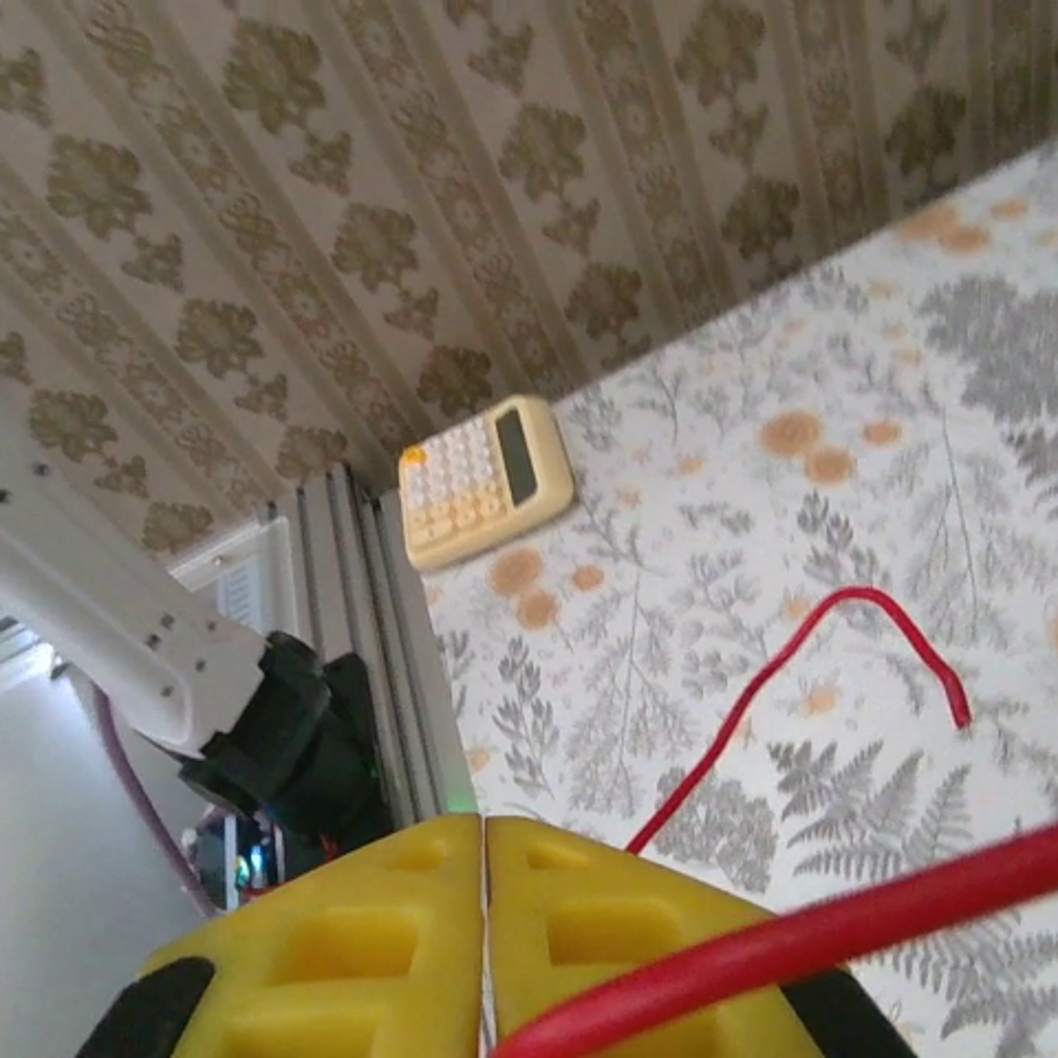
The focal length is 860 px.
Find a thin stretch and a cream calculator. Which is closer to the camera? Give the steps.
Thin stretch: at (741, 706), depth ≈ 45.7 cm
Cream calculator: at (486, 477), depth ≈ 63.1 cm
Compare the depths: 45.7 < 63.1
Closer: thin stretch
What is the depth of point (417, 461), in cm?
67.6
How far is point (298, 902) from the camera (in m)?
0.07
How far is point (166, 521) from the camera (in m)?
0.77
